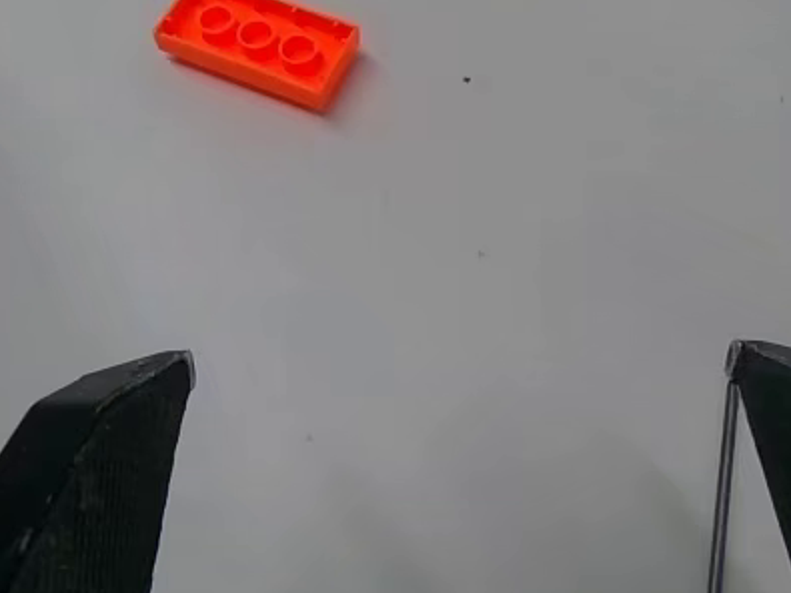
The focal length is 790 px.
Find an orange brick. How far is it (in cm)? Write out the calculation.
Location: (289, 51)
Opposite edges: (172, 8), (345, 71)
Span in pixels = sqrt((345 - 172)^2 + (71 - 8)^2) = 184 px
Real span ≈ 6.4 cm
Distance from the camera = focal length * real span / span in pixels = 790 * 6.4 / 184 = 27.5 cm
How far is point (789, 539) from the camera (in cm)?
8.9
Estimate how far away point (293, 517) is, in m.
0.206
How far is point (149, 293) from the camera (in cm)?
23.5
